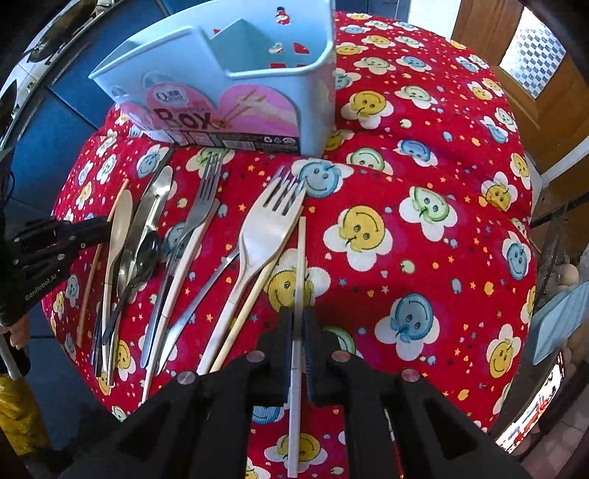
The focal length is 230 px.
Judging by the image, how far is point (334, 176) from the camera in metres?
0.136

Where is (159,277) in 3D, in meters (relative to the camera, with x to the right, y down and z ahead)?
(-0.099, 0.016, 0.144)

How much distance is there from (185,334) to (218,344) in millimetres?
30

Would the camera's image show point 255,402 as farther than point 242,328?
No

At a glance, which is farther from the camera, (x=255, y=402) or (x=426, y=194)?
(x=426, y=194)

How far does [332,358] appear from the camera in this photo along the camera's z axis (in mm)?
70

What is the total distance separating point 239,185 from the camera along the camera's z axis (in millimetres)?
148

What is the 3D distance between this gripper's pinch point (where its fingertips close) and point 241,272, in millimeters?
42

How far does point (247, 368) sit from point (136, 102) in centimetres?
19.4

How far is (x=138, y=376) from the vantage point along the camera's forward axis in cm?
13.3

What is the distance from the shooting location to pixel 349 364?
0.220 ft

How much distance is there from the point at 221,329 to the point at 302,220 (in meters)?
0.080

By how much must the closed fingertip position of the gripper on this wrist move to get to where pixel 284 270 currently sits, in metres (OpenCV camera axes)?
(-0.008, -0.028, 0.002)

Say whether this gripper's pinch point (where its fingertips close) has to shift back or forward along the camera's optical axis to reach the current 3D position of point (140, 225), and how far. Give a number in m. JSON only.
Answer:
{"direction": "forward", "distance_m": 0.021}

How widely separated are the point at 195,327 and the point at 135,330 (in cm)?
6.4

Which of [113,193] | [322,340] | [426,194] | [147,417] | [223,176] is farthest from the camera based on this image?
[113,193]

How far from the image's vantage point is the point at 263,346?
8.0 cm

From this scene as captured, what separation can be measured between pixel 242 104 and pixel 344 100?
9.2 centimetres

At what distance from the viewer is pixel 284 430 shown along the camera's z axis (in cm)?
11.1

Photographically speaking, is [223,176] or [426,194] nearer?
[426,194]

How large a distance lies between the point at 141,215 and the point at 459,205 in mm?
240

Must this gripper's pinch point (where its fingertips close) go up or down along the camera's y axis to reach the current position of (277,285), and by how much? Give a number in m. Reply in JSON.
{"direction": "up", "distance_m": 0.020}

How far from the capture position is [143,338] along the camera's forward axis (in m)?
0.139

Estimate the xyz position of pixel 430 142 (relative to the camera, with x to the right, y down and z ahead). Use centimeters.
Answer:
(10.9, -9.2, 14.1)

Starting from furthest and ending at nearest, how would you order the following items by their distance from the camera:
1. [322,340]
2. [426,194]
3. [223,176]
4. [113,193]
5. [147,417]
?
[113,193] → [223,176] → [426,194] → [322,340] → [147,417]

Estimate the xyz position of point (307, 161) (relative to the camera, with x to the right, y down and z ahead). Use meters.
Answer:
(0.008, -0.064, 0.143)

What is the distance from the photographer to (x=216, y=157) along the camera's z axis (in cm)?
15.7
